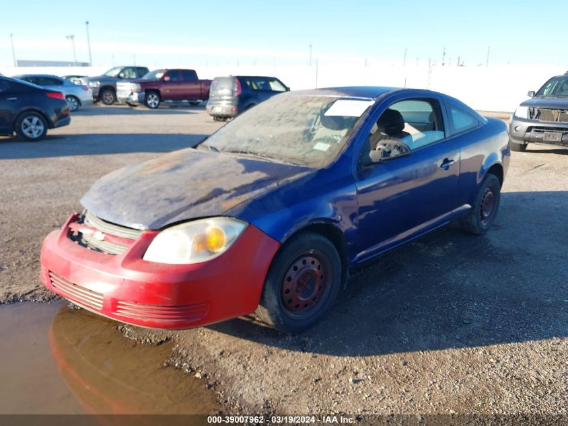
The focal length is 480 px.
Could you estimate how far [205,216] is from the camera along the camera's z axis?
273 centimetres

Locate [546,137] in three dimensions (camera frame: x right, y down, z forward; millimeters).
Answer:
(5240, -1507, 9567)

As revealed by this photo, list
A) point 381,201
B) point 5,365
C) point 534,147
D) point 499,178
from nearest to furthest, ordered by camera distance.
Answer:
1. point 5,365
2. point 381,201
3. point 499,178
4. point 534,147

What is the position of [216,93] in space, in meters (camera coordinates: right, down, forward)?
(-2.34, -4.12, 16.56)

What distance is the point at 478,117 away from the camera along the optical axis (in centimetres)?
490

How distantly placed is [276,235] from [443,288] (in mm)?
1703

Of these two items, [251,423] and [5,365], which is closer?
[251,423]

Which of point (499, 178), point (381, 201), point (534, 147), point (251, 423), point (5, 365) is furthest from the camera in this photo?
point (534, 147)

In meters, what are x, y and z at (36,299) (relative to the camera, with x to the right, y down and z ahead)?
(-1.85, 0.65, 3.57)

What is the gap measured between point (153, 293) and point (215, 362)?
2.01 feet

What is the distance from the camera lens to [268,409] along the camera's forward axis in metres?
2.47

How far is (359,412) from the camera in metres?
2.44

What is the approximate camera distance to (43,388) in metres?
2.63

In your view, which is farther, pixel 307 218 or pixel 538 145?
pixel 538 145

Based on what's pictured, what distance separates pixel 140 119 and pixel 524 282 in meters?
15.7

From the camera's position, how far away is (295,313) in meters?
3.09

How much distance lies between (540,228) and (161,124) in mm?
12939

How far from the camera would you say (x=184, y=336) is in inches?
124

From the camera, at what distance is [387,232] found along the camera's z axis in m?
3.66

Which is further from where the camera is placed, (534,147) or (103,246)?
(534,147)

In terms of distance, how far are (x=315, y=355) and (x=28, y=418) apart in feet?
5.16

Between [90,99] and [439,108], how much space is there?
64.0ft

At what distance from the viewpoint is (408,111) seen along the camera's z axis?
14.2 ft
